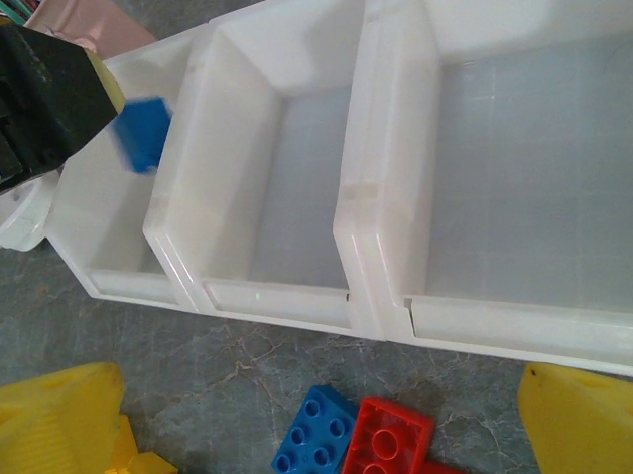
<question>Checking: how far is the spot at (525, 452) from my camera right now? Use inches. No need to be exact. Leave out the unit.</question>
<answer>7</answer>
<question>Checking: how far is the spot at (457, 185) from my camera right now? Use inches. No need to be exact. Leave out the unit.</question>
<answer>9</answer>
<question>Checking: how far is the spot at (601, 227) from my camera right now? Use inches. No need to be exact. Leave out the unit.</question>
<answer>7</answer>
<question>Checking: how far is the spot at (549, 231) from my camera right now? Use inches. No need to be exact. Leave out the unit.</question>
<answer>7</answer>
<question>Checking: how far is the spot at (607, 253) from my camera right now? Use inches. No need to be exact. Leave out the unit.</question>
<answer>7</answer>
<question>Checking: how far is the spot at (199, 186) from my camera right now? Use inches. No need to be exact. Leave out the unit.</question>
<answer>9</answer>
